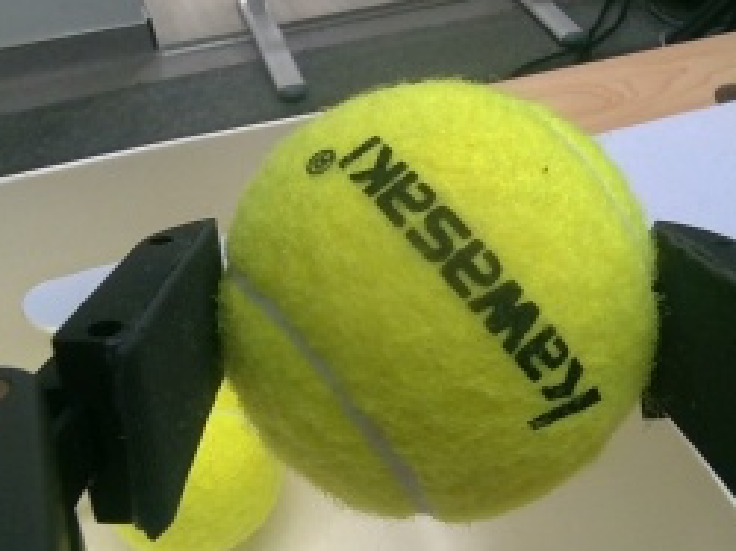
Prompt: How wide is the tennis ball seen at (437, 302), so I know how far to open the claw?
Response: ~6.7 centimeters

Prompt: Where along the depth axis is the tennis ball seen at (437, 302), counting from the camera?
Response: ~8.8 centimeters

